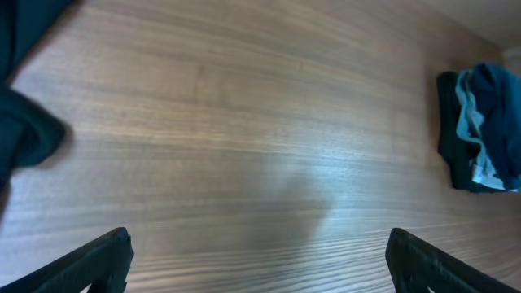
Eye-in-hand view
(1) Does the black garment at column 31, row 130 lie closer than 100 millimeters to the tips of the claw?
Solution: no
